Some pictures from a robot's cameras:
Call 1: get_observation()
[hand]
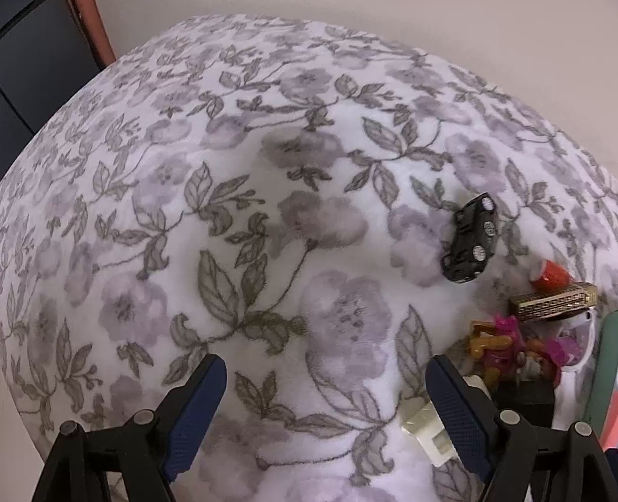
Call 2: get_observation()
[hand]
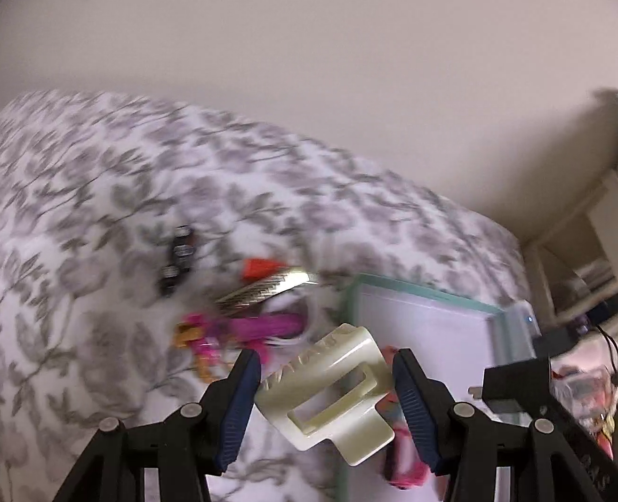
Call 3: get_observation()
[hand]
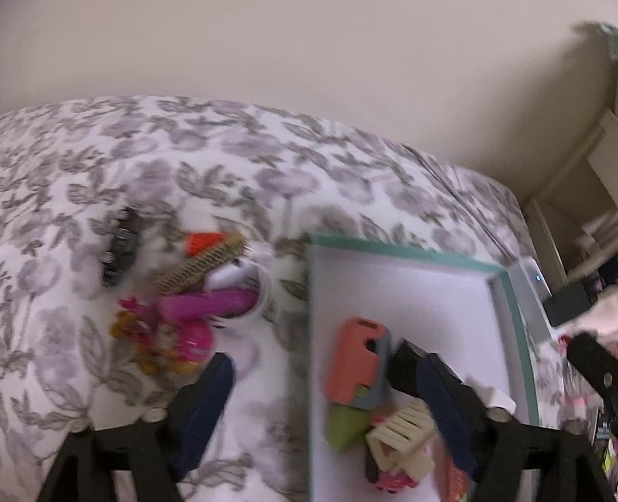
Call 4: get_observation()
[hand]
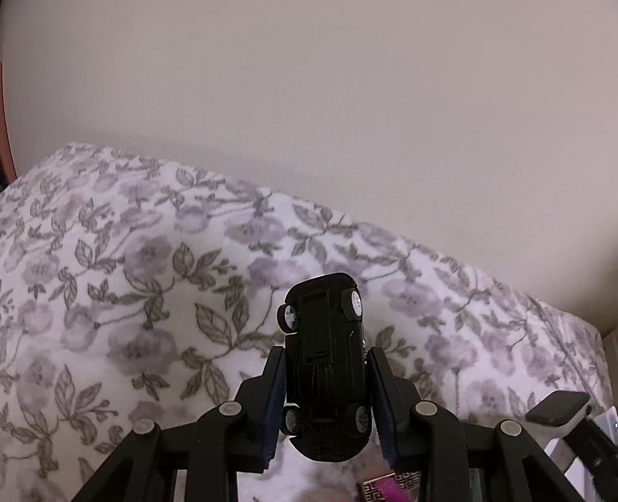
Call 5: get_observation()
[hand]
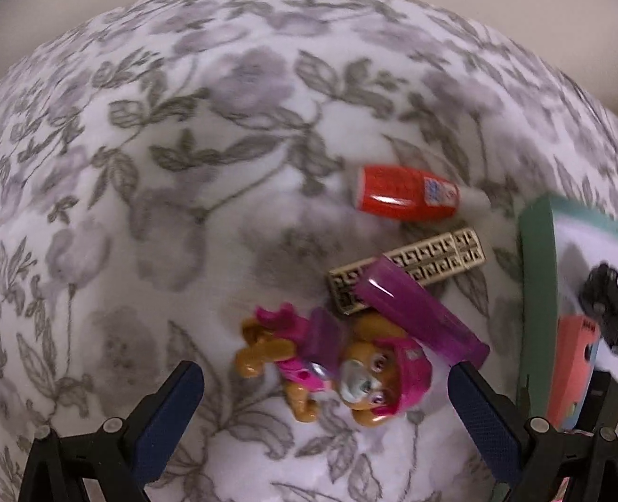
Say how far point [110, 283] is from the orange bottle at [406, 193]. 16.3 cm
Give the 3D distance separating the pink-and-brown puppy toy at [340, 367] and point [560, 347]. 13.5 cm
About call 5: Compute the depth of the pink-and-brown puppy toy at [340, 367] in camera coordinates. 10.0 cm
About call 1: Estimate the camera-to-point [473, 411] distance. 6.8 cm
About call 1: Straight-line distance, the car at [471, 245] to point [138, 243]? 25.3 cm
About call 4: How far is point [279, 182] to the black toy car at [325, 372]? 36.7 cm
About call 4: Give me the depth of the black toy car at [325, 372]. 9.7 cm
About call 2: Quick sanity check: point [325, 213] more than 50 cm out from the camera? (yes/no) no
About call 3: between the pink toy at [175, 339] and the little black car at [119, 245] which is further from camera the little black car
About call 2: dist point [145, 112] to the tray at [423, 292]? 49.7 cm
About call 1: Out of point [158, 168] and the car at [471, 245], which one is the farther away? point [158, 168]
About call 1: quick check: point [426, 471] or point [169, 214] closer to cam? point [426, 471]
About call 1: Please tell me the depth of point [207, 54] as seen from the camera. 35.8 cm
